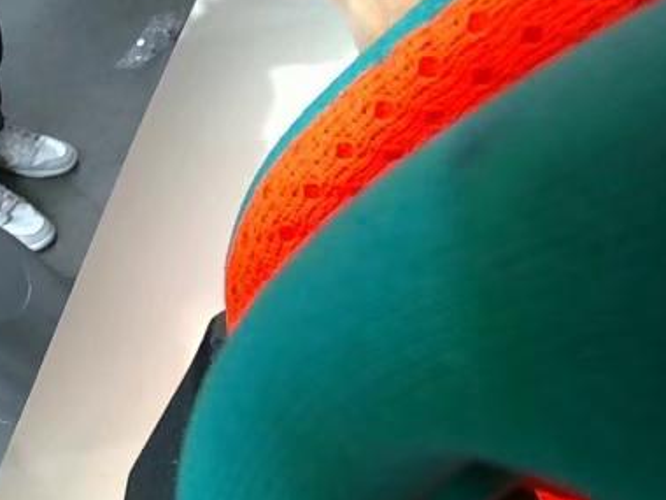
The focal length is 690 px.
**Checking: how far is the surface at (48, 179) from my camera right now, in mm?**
I'd estimate 1318 millimeters.

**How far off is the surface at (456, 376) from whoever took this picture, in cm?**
It's about 5.4 centimeters away.

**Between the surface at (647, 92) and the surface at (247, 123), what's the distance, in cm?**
My estimate is 29.1 centimeters.

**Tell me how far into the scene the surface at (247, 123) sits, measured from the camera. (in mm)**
About 329 millimeters from the camera.

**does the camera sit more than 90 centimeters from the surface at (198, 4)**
No

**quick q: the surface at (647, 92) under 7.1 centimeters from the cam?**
Yes

